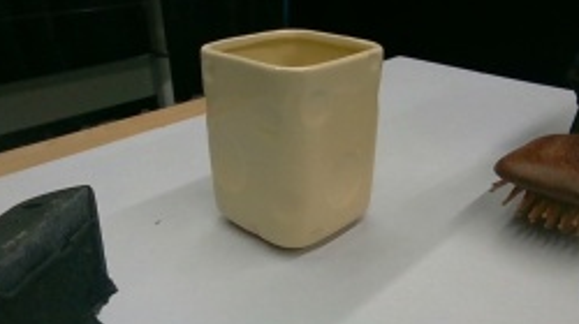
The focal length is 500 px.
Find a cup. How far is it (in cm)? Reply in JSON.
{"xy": [290, 79], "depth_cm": 24.1}
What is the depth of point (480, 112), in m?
0.527
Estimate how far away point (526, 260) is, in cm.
30.0
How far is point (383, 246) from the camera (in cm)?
31.1
